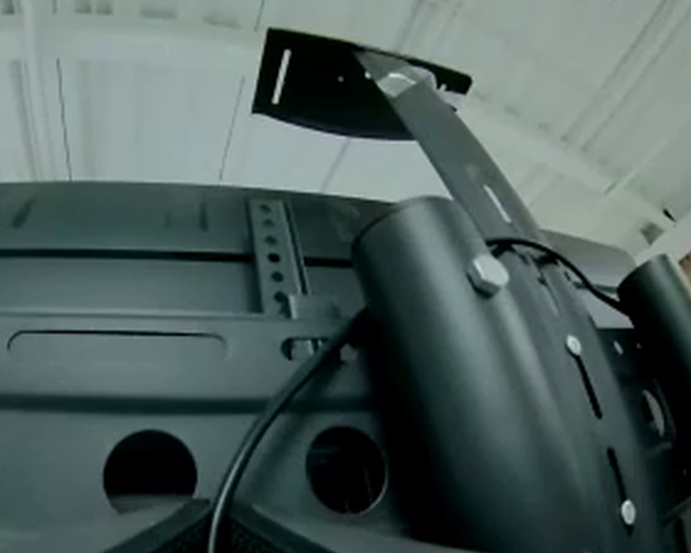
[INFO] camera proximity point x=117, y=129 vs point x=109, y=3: point x=109, y=3
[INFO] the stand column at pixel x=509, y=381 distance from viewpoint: 0.108 m
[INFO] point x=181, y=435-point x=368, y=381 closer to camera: point x=181, y=435
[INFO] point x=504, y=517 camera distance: 0.089 m
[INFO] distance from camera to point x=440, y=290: 0.124 m
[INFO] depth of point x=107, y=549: 0.056 m
